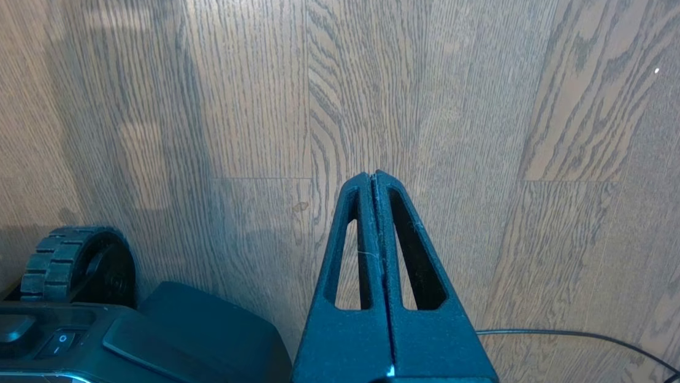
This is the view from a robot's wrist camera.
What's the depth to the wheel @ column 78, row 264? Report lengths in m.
0.428 metres
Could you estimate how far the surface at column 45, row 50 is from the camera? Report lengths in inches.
16.8 inches
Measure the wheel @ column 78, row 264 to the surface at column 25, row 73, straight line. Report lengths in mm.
220 millimetres
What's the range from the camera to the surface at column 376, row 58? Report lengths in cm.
41.9 centimetres
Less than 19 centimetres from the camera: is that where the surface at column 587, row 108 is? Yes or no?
no
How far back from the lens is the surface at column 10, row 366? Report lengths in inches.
11.9 inches
